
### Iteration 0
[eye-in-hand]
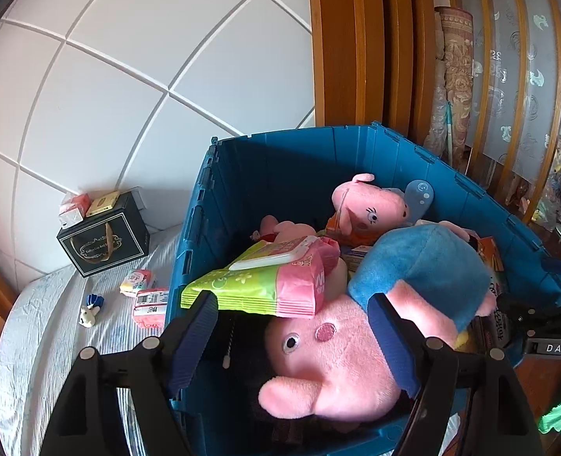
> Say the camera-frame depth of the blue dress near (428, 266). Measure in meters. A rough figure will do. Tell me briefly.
Estimated at 0.13 m.
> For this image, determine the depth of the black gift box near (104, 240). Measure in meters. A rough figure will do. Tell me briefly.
Roughly 0.56 m.
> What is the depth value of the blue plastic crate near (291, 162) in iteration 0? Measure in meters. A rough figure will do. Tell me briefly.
Somewhere near 0.55 m.

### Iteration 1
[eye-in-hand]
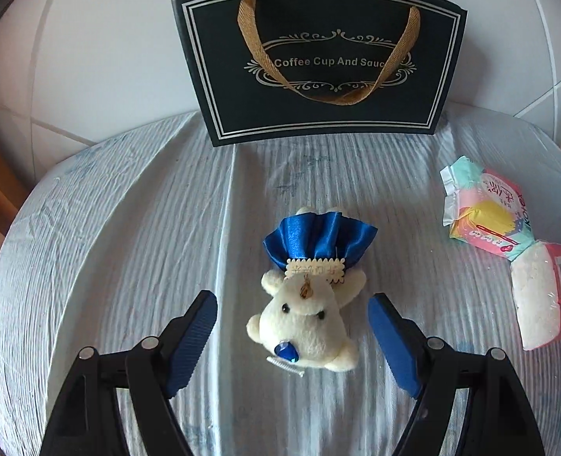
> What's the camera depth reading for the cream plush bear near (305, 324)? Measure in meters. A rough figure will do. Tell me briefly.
That's 0.11 m.
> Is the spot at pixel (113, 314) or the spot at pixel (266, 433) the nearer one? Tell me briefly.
The closer one is the spot at pixel (266, 433).
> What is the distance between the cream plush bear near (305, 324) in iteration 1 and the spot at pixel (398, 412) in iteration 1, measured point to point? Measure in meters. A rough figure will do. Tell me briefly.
Straight line: 0.09 m.
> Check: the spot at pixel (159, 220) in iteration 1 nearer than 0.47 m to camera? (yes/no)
Yes
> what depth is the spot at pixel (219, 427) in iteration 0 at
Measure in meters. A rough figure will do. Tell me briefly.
0.12 m, roughly.
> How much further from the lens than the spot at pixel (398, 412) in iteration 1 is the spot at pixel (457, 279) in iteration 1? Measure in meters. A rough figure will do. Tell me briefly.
My estimate is 0.04 m.
